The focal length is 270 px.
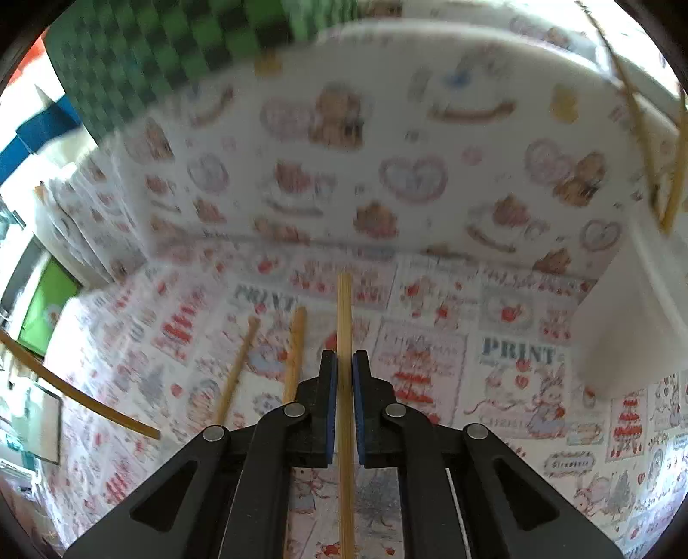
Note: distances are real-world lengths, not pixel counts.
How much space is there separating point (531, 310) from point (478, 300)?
0.040 m

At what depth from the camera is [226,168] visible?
146 mm

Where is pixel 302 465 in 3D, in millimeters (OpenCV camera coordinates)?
(-13, 52, 66)

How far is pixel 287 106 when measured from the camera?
4.08 inches

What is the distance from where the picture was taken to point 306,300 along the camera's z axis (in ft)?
0.574

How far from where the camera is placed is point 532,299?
0.481 feet

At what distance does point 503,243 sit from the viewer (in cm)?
14.6

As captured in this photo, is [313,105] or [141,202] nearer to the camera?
[313,105]

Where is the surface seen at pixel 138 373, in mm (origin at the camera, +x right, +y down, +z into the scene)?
(-170, 69, 161)

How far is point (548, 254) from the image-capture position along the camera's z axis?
0.453 ft

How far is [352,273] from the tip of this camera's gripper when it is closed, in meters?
0.070

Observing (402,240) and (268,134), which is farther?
(402,240)

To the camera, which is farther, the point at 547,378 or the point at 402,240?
the point at 402,240

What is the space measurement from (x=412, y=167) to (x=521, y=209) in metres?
0.067

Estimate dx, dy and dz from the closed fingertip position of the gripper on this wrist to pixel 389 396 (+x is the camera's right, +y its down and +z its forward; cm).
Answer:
(1.5, 0.1, -4.2)

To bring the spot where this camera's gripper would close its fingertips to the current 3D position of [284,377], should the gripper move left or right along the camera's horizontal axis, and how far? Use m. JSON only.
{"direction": "left", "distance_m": 0.037}

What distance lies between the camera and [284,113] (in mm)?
107

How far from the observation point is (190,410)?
142 mm

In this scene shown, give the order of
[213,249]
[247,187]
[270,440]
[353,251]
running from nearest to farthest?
[270,440]
[247,187]
[353,251]
[213,249]

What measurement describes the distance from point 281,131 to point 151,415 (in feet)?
0.687

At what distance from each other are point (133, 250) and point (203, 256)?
21.3 centimetres

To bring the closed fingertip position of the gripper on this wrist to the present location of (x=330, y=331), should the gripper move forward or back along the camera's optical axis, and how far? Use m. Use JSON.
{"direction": "forward", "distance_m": 0.032}

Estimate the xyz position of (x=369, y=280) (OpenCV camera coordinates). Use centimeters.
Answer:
(1.7, -0.7, 17.5)

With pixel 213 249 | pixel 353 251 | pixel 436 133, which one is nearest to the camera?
pixel 436 133

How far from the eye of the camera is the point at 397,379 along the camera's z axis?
0.138m

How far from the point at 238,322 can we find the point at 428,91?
0.178 metres
